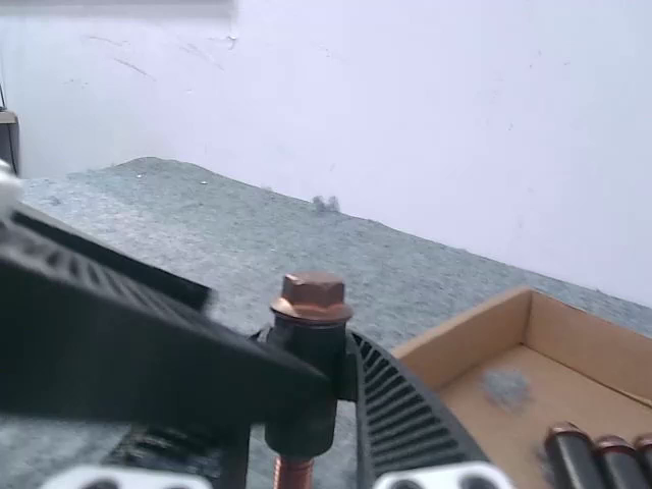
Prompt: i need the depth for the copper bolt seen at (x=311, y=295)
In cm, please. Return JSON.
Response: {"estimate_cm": 11.4}

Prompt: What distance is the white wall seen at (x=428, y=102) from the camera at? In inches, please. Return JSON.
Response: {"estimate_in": 17.6}

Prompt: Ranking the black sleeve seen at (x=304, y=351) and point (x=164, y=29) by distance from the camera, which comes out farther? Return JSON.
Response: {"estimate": "point (x=164, y=29)"}

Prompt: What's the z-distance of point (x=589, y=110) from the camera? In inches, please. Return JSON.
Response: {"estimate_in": 14.6}

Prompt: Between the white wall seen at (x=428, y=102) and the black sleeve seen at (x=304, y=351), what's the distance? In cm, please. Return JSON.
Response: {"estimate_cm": 38.5}

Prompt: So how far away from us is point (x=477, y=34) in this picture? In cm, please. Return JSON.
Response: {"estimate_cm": 40.7}

